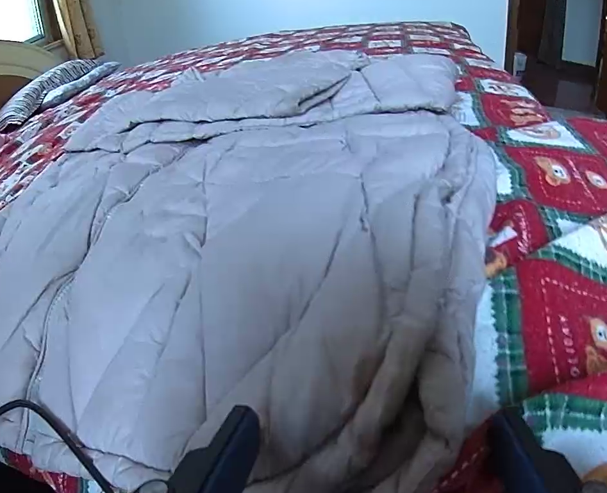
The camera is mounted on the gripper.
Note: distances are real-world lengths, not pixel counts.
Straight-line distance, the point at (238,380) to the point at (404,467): 0.077 m.
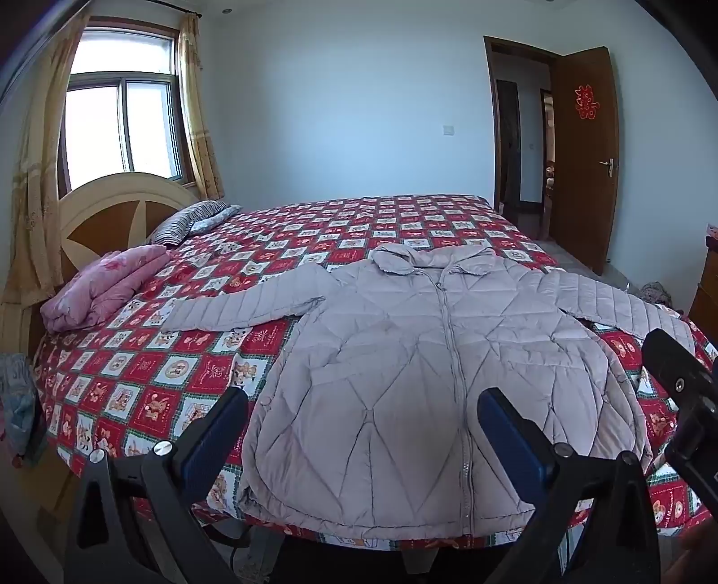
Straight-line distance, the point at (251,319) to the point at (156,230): 1.379 m.
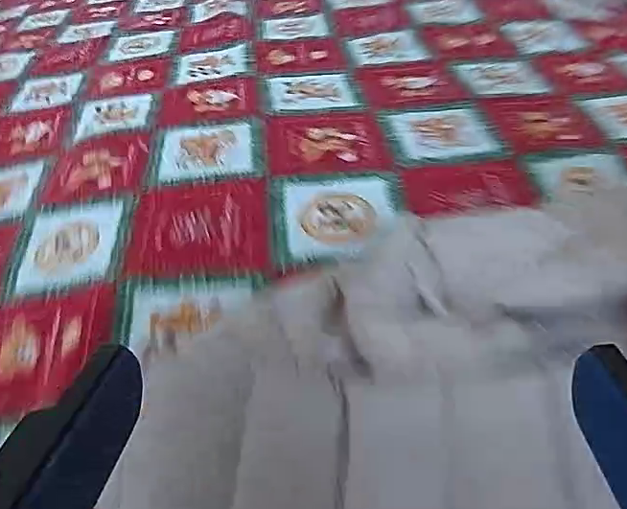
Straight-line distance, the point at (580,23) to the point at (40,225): 0.708 m.
